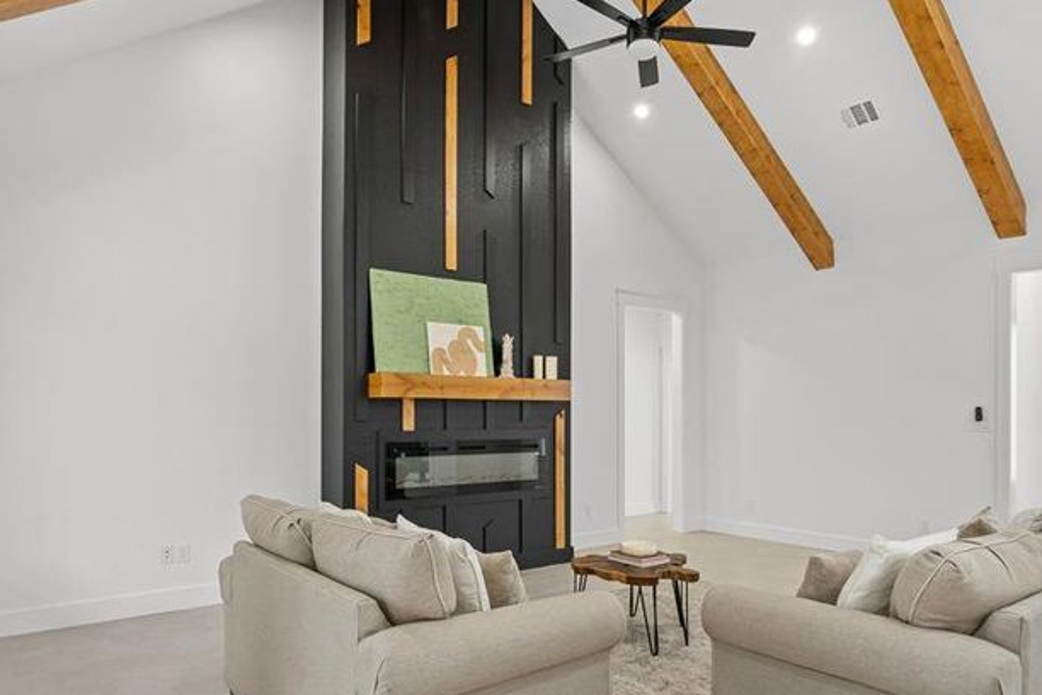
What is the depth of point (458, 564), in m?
2.43
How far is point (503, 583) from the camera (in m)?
2.61
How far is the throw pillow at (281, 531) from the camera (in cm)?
290.9
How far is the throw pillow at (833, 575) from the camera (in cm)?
256.4
